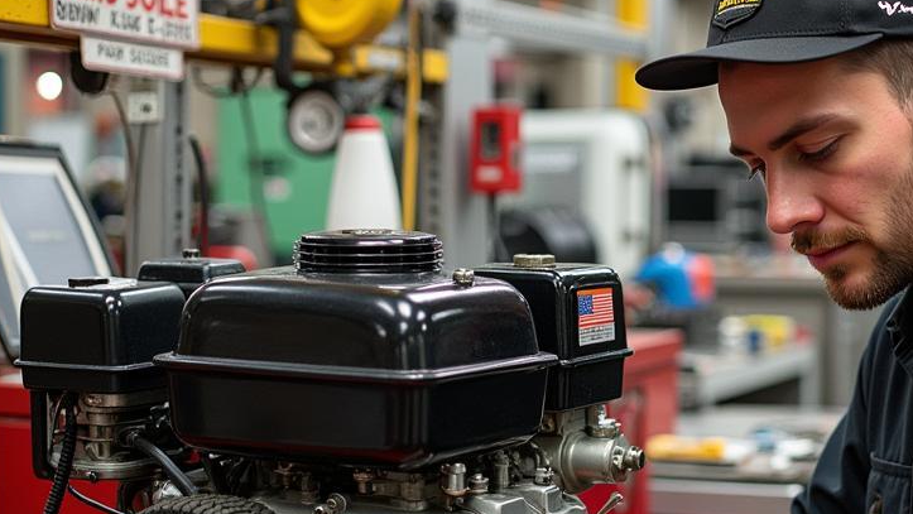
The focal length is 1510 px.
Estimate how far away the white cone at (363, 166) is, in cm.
228.9
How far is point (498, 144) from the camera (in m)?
2.877
